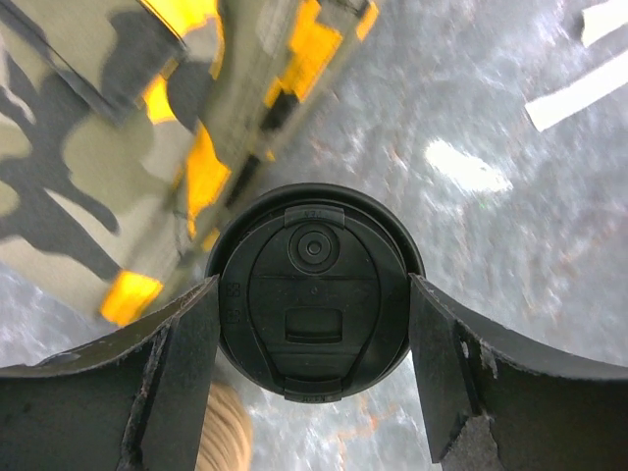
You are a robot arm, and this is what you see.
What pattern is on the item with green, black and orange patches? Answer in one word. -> camouflage
Find the depth of the black lid seen at 314,288. Roughly is fine. -> approx. 14 centimeters
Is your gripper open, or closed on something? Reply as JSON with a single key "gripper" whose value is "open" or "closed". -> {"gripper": "closed"}
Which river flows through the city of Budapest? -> The Danube
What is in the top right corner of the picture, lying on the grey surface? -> white strips
